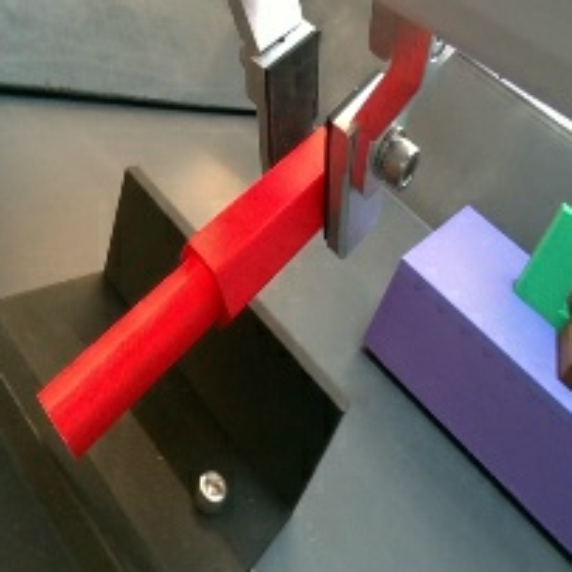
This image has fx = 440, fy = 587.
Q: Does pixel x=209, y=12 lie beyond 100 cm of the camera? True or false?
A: False.
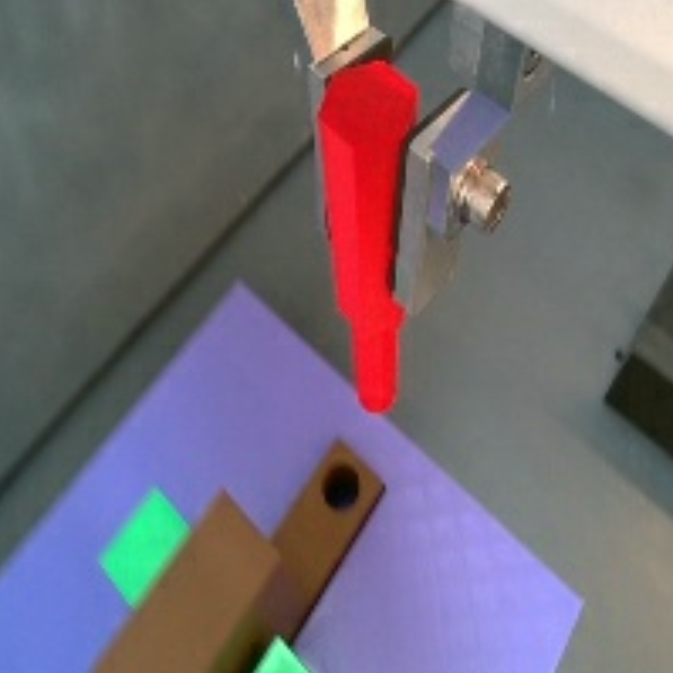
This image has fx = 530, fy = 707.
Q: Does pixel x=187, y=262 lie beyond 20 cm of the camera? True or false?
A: True.
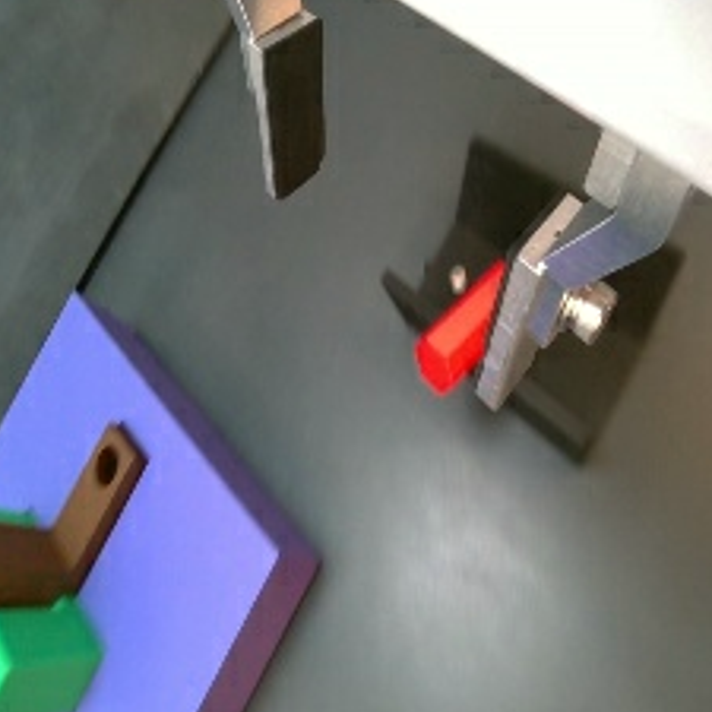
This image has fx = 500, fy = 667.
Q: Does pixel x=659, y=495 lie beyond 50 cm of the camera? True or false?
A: False.
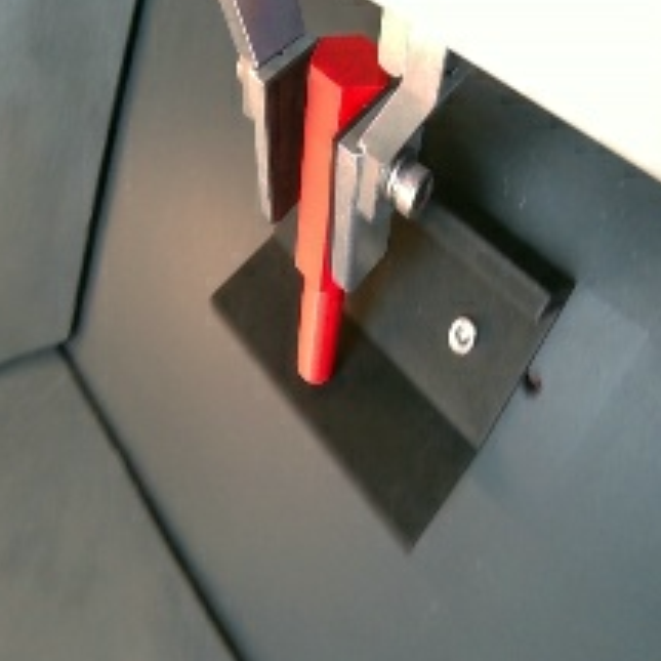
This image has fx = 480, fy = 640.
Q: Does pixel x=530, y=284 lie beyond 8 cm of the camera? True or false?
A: True.
